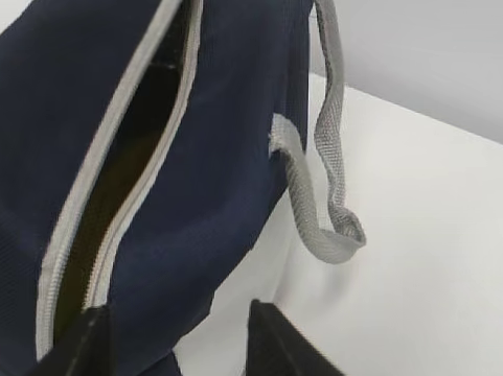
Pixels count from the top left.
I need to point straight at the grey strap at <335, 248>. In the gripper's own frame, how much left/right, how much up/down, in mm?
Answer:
Right 78 millimeters; down 37 millimeters.
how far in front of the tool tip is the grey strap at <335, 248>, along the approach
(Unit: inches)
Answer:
Approx. 4.8 inches.
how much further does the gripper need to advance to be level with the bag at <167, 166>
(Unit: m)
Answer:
Approx. 0.096 meters.
